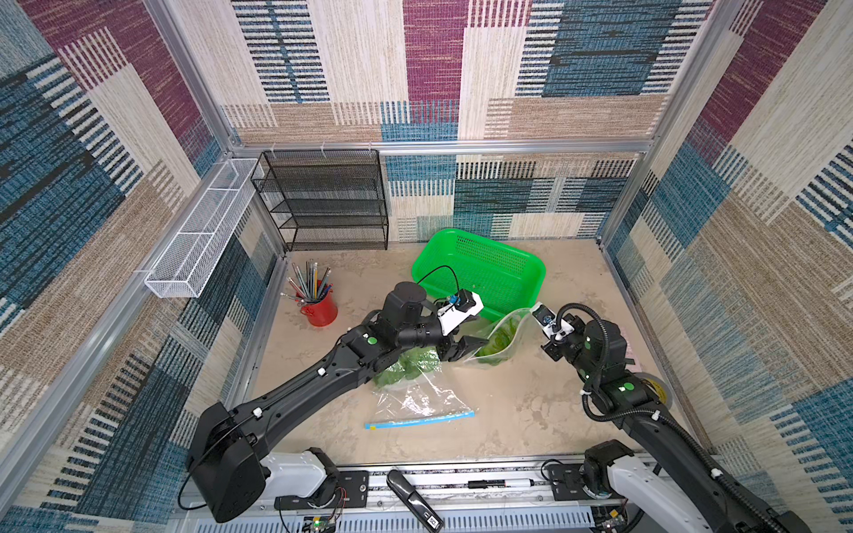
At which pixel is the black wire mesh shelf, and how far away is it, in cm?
(317, 200), 111.4 cm
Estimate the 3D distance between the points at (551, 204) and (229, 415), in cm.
107.4
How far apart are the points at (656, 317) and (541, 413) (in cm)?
47.1
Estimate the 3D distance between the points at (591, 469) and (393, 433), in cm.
43.8
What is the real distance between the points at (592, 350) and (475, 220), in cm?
69.6
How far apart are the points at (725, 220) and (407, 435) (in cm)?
88.2
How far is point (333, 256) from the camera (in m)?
1.196
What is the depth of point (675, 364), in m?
0.923
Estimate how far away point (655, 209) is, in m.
0.984
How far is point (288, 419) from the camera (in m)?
0.442
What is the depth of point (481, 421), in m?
0.848
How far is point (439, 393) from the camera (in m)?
0.812
